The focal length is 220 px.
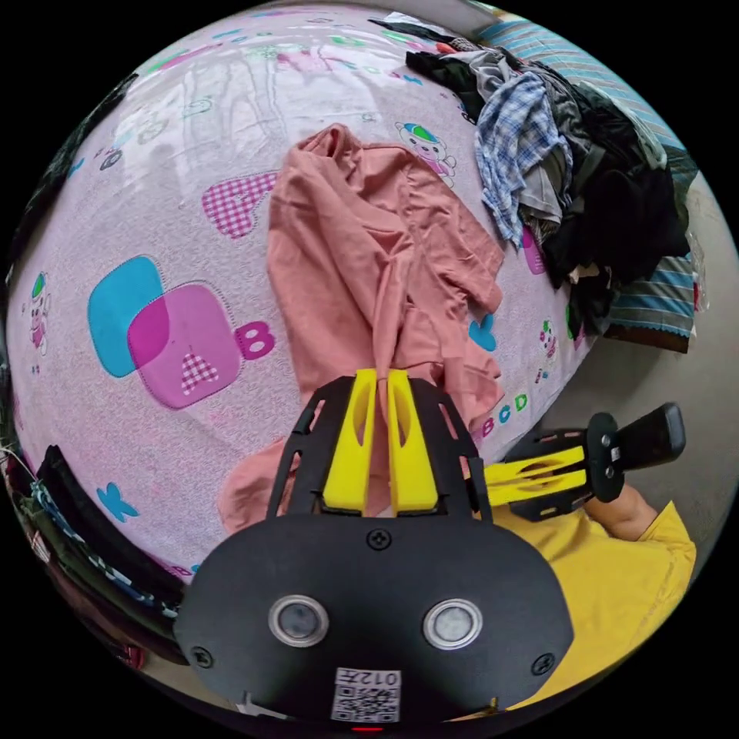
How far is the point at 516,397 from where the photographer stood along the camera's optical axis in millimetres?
516

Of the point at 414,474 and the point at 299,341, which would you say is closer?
the point at 414,474

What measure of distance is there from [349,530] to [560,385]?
3.255ft

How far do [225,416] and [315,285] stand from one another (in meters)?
0.214

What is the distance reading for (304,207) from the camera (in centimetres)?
20.5

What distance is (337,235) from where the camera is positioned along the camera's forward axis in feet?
0.687

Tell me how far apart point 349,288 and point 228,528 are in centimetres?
41.6

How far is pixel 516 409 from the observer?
52.4 centimetres

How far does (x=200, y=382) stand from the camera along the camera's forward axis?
233mm

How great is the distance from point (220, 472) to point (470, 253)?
0.564 metres

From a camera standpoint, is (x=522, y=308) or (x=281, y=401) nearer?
(x=281, y=401)

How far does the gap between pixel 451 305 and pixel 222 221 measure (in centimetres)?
35.7

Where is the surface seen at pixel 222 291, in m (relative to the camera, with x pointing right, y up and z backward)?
(-0.186, 0.105, -0.219)

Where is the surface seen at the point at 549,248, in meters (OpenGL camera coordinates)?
(0.529, 0.380, -0.445)

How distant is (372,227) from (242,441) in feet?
1.146

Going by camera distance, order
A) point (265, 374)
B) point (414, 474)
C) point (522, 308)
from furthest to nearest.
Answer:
point (522, 308), point (265, 374), point (414, 474)

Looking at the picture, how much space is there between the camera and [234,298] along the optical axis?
0.747 ft

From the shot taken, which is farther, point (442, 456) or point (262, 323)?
point (262, 323)

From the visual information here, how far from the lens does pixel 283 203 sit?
19.8 centimetres

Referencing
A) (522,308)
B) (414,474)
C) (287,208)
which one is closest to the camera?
(414,474)

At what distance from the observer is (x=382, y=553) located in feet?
0.143

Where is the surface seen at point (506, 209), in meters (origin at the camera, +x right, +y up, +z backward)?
(0.301, 0.373, -0.343)

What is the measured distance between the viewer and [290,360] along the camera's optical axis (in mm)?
278
